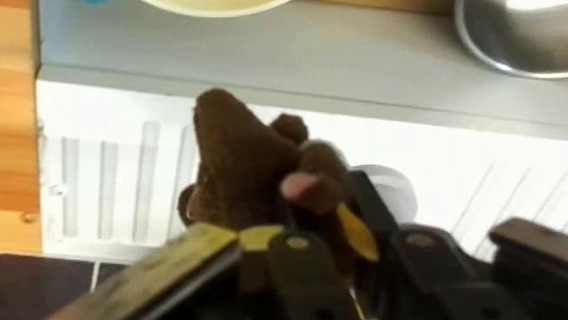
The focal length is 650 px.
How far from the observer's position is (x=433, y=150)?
0.309 m

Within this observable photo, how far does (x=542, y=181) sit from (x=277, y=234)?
0.228 m

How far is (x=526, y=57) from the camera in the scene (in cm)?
33.3

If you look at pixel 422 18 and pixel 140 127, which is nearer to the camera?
pixel 140 127

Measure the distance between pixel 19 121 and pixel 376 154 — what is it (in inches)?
6.45

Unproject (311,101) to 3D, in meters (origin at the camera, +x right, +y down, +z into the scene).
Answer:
(0.012, -0.026, 0.295)

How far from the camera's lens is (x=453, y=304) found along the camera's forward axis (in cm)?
10.3

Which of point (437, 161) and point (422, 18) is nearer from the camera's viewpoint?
point (437, 161)

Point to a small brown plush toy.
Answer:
[238,168]

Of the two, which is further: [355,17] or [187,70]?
[355,17]

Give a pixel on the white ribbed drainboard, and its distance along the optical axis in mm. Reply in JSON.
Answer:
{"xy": [115, 173], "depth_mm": 304}

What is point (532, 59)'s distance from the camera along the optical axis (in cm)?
33.4

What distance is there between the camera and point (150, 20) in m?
0.304

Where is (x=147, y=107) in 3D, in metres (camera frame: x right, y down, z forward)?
(-0.060, -0.023, 0.280)

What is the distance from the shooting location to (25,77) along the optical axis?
263 millimetres

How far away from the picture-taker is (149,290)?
0.108 m

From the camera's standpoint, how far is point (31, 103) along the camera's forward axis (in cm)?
27.3

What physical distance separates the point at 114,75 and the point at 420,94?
0.480 feet

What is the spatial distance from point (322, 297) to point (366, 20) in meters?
0.270
